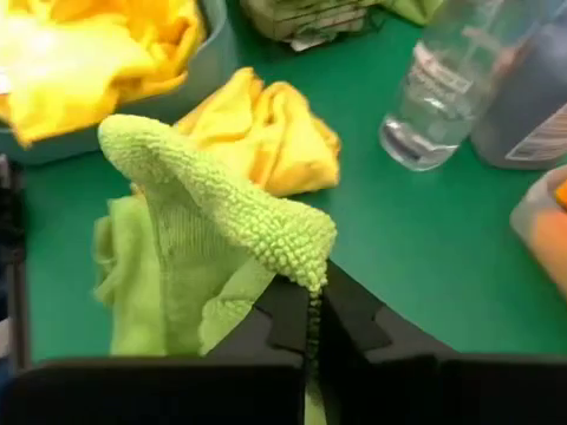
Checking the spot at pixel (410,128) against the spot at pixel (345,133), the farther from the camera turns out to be the spot at pixel (345,133).
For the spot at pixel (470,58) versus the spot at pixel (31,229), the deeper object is the spot at pixel (31,229).
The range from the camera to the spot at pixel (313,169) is 14.1 in.
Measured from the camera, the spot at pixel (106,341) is 13.1 in away.
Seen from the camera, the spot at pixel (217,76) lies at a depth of 14.6 in.
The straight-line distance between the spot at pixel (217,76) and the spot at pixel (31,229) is 9.5 in.
